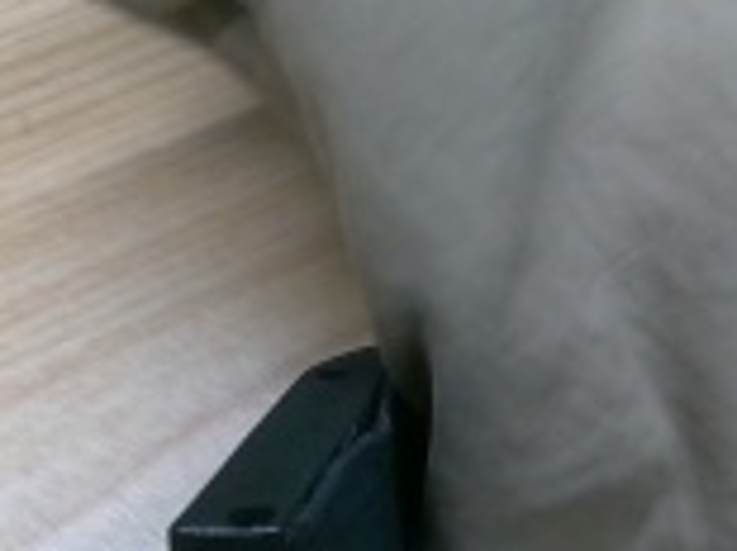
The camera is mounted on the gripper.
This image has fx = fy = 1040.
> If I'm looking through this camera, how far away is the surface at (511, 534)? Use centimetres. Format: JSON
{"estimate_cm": 8.4}
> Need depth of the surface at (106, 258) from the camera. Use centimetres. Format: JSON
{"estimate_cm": 13.3}
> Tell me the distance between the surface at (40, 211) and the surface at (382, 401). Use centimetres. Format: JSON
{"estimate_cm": 6.4}
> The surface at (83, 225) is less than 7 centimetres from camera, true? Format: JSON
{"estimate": false}
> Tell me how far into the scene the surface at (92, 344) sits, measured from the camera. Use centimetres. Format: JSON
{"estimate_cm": 12.6}
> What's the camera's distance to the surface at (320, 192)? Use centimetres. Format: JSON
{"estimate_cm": 13.6}
